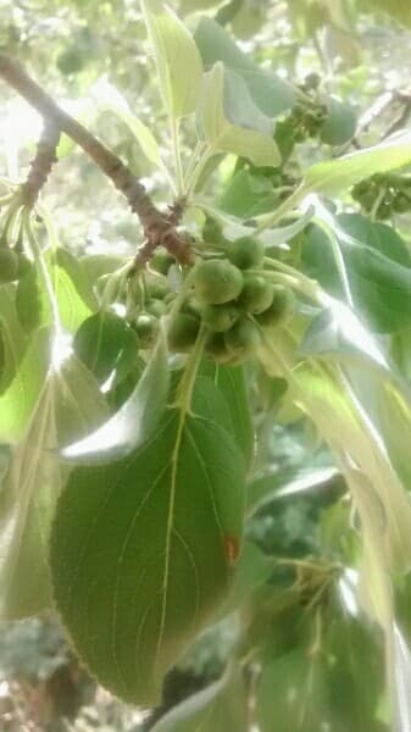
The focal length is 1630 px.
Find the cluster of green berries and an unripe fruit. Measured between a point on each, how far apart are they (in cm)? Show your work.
Cluster of green berries: at (231, 304), depth ≈ 33.9 cm
Unripe fruit: at (217, 282), depth ≈ 33.1 cm
Difference in the image plane ≈ 0.5 cm
Depth difference = 33.9 − 33.1 = 0.8 cm
Total distance = √(difference in the image plane² + depth difference²) = √(0.5² + 0.8²) = 0.9 cm
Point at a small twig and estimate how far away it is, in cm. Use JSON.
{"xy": [40, 165], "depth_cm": 39.1}
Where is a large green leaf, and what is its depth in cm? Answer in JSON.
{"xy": [149, 552], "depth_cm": 34.8}
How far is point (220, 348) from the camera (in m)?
0.345
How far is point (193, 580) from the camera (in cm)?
34.9
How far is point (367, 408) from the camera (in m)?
0.351
